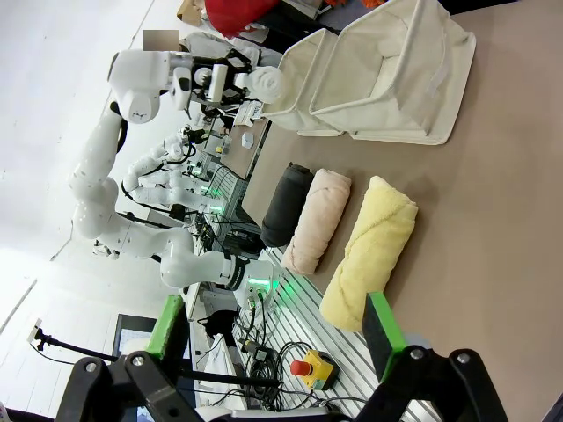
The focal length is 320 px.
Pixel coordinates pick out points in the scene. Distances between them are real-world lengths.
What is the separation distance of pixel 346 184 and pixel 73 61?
4.928 metres

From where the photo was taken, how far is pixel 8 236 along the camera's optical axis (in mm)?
3930

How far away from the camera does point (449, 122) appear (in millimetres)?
418

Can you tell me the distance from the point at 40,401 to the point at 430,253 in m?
3.219

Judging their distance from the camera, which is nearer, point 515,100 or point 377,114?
point 515,100

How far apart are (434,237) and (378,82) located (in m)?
0.391

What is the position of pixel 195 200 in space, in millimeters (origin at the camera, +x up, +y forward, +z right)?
(130, 2268, -638)

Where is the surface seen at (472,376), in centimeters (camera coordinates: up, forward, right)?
(-4.9, 7.8, 5.9)

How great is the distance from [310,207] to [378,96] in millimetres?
269

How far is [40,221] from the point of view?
412.7cm

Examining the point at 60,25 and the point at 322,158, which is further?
the point at 60,25

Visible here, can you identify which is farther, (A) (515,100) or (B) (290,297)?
(B) (290,297)

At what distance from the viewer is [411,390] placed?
0.259 feet

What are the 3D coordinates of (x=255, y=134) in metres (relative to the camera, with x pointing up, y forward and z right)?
(0.602, 2.240, -0.200)

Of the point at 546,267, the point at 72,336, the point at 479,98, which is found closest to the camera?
the point at 546,267

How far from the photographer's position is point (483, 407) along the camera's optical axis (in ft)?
0.216

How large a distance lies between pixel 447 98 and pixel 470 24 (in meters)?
0.177

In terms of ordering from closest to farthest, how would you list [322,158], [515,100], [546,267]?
[546,267], [515,100], [322,158]

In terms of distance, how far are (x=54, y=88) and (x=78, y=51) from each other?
66.2 cm

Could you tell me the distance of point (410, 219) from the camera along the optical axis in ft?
1.406

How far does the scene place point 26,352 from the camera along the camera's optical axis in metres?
2.325

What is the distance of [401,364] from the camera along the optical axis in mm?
90

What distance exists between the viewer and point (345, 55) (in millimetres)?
624
